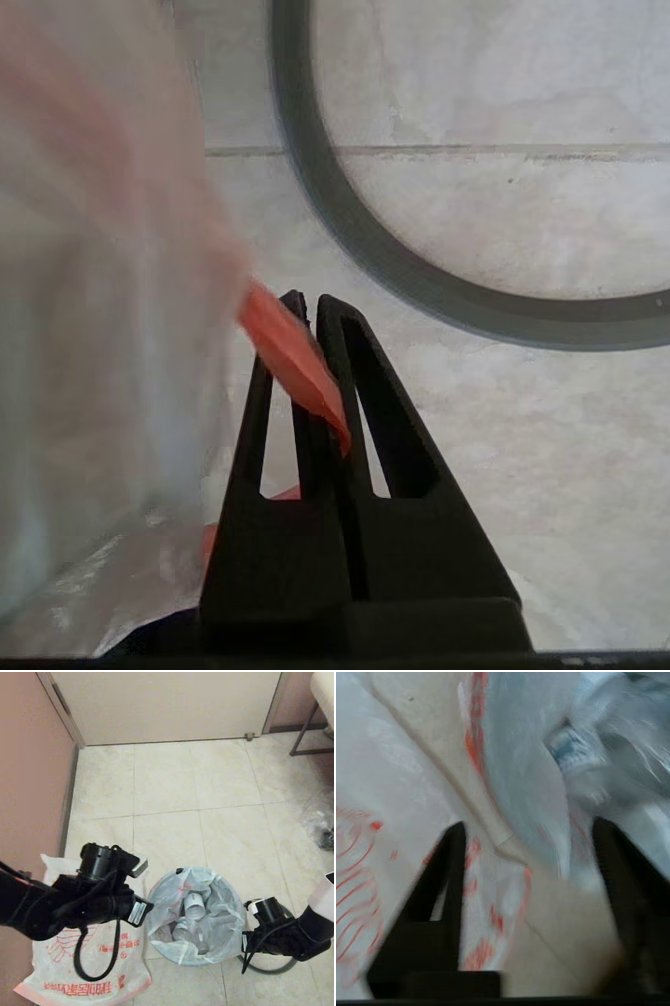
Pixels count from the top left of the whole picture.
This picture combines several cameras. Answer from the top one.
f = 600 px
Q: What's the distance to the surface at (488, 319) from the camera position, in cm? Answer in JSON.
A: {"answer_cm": 28.9}
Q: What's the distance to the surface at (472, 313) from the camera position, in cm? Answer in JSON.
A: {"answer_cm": 28.8}
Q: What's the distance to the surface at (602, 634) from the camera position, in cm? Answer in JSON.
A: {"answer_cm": 46.7}
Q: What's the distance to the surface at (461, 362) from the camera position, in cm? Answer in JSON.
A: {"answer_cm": 31.6}
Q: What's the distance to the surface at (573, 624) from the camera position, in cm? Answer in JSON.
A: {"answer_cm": 46.4}
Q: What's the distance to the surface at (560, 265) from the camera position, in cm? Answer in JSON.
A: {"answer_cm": 27.7}
